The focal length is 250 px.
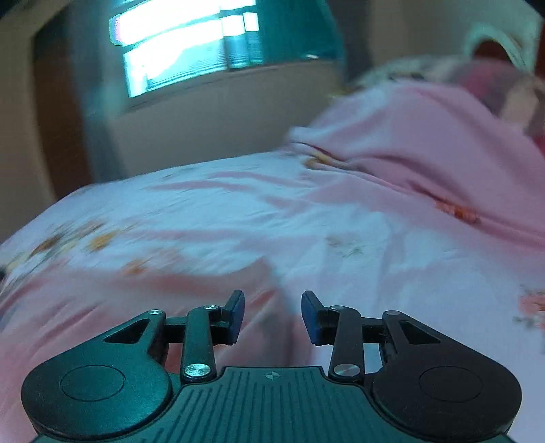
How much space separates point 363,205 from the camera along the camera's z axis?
0.342 metres

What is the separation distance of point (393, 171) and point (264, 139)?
1286mm

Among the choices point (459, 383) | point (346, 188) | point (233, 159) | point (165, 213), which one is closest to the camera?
point (459, 383)

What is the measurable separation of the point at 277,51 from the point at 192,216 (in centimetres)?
150.7

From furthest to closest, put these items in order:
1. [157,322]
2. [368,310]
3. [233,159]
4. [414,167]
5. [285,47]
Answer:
[285,47] → [233,159] → [414,167] → [368,310] → [157,322]

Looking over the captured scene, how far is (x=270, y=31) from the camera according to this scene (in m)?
1.280

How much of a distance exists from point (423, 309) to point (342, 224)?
0.157 meters

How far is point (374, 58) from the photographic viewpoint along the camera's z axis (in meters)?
1.180

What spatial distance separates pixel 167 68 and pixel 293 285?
1886 millimetres

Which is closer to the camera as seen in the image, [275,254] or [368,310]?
[368,310]

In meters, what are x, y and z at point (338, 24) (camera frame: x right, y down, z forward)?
(0.380, -1.226, 1.063)

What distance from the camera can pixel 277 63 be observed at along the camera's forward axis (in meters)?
1.322

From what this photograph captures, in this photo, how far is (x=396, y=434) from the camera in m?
0.034

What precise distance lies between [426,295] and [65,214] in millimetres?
944

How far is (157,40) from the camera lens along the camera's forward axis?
1306mm

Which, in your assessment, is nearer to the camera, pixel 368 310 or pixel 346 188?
pixel 368 310

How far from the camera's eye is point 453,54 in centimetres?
70.7

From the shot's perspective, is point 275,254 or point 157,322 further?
point 275,254

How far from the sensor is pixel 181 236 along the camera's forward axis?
0.353m

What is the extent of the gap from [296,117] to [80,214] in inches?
50.66

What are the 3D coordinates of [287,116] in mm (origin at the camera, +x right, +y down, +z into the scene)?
(86, -731, 1437)

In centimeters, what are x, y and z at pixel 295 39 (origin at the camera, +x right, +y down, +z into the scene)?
(14.9, -128.6, 129.9)

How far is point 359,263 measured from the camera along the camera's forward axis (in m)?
0.241
